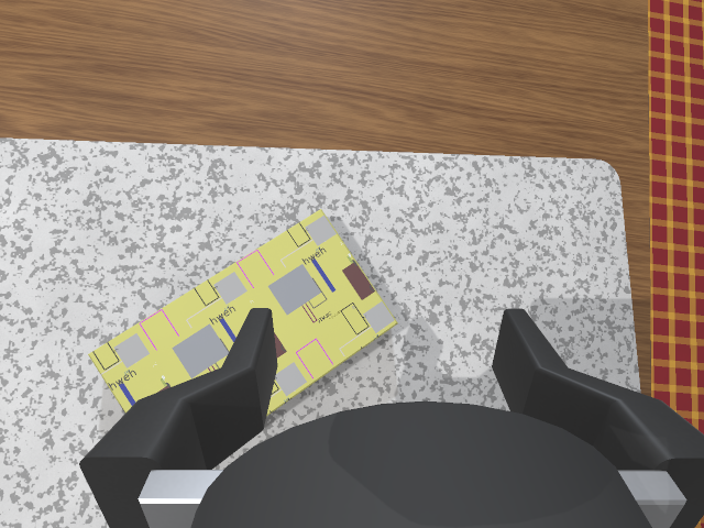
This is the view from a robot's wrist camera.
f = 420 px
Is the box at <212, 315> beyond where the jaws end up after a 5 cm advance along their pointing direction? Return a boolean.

True

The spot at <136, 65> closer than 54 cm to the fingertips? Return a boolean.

True

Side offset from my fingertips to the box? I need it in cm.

left: 7.8

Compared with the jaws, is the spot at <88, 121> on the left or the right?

left

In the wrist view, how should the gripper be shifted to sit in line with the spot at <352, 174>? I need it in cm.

left: 0.9, up: 0.2

